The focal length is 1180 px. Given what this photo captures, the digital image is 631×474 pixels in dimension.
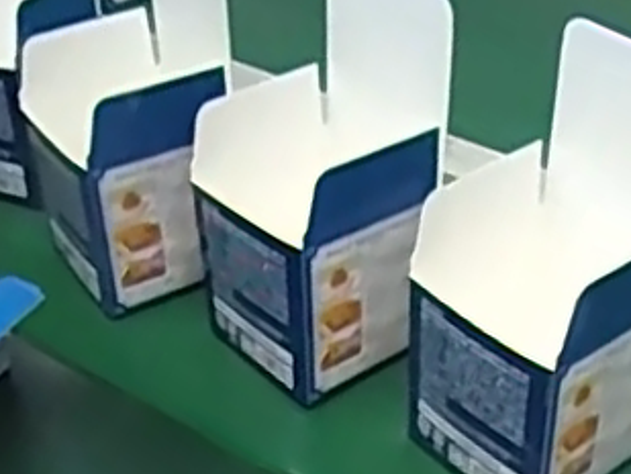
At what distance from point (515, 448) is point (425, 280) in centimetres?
7.7

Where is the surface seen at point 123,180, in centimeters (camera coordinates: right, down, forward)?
(-9.3, -2.7, 57.3)

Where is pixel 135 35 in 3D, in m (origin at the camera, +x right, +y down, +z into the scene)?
(-0.094, -0.106, 0.625)

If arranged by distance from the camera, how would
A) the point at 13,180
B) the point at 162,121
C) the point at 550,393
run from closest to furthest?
the point at 550,393, the point at 162,121, the point at 13,180

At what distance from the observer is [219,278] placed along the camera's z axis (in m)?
0.574

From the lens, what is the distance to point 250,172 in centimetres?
56.6

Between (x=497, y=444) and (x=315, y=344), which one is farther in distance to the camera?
(x=315, y=344)

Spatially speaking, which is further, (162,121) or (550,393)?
(162,121)

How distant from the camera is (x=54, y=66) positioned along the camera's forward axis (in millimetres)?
612

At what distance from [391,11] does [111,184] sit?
15.9 cm

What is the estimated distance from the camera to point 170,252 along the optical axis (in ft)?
1.991

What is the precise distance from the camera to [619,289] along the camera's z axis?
0.440 metres

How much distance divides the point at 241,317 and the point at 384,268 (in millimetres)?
78

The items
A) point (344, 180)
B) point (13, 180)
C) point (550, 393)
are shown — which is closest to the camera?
point (550, 393)

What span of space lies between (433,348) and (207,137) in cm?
14.7

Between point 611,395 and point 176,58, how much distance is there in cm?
30.2

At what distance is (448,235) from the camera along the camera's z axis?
1.567 ft

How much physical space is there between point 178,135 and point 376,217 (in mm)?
115

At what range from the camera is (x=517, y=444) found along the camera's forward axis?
470mm

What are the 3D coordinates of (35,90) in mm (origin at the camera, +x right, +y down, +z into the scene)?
(-144, -75, 613)

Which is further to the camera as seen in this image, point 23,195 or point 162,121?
point 23,195

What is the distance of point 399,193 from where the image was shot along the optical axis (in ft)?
1.721

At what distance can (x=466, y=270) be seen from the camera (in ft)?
1.561
